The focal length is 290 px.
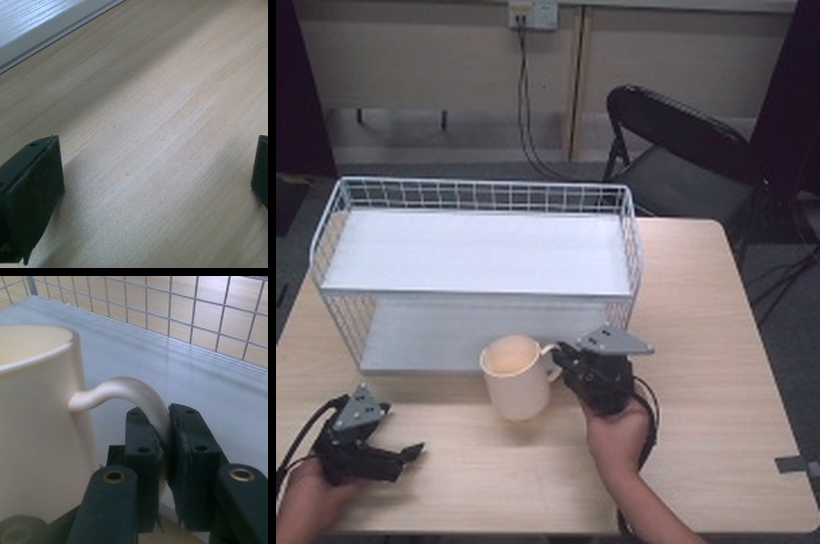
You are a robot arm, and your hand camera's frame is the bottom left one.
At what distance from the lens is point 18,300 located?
0.388 meters

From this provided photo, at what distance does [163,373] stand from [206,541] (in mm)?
139

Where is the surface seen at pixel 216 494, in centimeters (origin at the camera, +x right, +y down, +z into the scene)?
(2.0, 2.1, 7.1)

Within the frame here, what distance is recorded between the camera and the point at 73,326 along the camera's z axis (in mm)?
319

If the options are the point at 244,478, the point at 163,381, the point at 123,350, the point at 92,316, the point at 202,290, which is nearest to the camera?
the point at 244,478

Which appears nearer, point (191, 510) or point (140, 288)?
point (191, 510)

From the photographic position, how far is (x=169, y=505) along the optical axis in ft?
0.550

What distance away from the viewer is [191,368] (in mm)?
255

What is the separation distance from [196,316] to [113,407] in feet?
0.569

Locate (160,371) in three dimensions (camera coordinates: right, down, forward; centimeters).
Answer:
(2.3, -3.4, 25.5)

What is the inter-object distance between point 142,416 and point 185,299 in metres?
0.307

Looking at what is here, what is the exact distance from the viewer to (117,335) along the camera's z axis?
0.299m

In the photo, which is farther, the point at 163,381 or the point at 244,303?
the point at 244,303

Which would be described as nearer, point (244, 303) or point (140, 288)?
point (244, 303)

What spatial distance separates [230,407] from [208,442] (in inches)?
5.88

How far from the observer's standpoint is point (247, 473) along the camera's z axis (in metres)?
0.070

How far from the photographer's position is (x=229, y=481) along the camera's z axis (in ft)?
0.220

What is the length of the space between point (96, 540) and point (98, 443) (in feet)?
0.500

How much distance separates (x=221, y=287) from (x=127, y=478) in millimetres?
387

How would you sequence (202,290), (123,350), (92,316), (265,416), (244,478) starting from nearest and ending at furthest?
(244,478) → (265,416) → (123,350) → (92,316) → (202,290)

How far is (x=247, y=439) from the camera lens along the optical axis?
7.76 inches

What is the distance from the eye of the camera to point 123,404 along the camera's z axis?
227mm

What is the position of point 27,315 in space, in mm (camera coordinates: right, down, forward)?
(-124, -110, 342)
